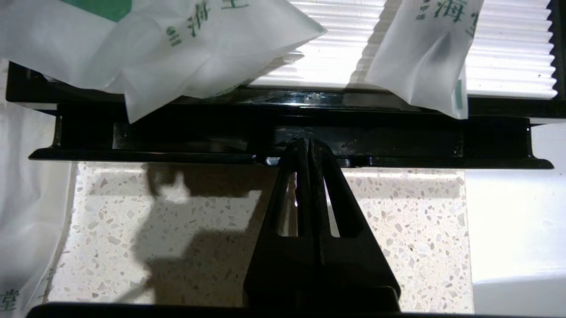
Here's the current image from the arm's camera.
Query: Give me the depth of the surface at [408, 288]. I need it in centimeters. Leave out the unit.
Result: 17.7
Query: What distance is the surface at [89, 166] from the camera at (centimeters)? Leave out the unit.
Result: 16.2
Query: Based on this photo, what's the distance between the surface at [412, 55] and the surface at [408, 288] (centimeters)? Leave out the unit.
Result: 14.4
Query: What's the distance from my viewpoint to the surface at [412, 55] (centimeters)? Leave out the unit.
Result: 9.6
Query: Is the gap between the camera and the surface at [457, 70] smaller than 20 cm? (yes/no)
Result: yes
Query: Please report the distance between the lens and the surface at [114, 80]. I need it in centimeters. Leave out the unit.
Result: 7.6
